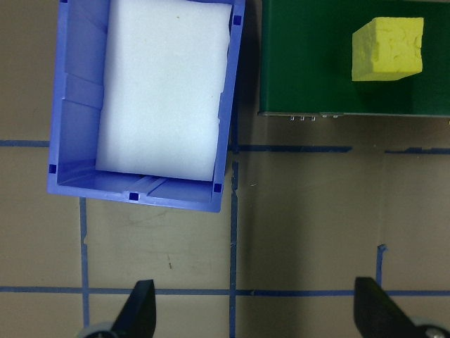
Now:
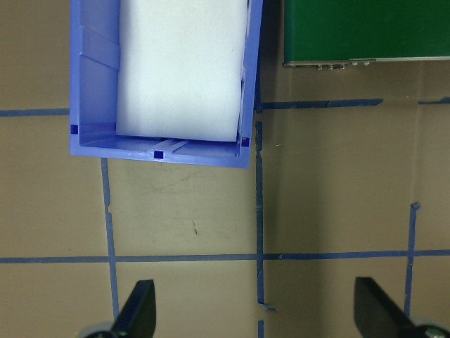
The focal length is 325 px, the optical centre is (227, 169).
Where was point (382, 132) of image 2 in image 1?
[351, 177]
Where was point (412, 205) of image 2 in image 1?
[379, 246]
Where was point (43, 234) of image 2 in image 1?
[17, 263]
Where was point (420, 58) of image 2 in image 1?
[384, 113]
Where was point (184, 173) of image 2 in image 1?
[161, 208]
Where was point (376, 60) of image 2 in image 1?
[344, 114]
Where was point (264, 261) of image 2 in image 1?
[237, 297]
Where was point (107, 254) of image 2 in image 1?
[80, 285]
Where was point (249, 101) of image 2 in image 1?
[223, 151]
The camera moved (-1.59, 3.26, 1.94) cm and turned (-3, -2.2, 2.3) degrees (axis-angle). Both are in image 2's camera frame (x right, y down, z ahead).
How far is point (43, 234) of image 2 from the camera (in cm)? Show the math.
In image 1: (17, 263)
Lens distortion: small
With the camera's turn undone = (17, 263) rotated by (3, 2.2, -2.3) degrees = (40, 251)
Parallax in y = 251 - 234 = 17 px
Pixels from centre = 251 - 169 = 82 px
Depth = (focal length * move down - pixels from centre * move ahead) / parallax = (325 * 3.26 - 82 * 1.94) / 17 = (1059.5 - 159.08) / 17 = 900.42 / 17 = 53.0 cm
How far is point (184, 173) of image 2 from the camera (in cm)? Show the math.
In image 1: (161, 208)
Lens distortion: small
With the camera's turn undone = (161, 208) rotated by (3, 2.2, -2.3) degrees = (175, 193)
Parallax in y = 193 - 173 = 20 px
Pixels from centre = 193 - 169 = 24 px
Depth = (focal length * move down - pixels from centre * move ahead) / parallax = (325 * 3.26 - 24 * 1.94) / 20 = (1059.5 - 46.56) / 20 = 1012.94 / 20 = 50.6 cm
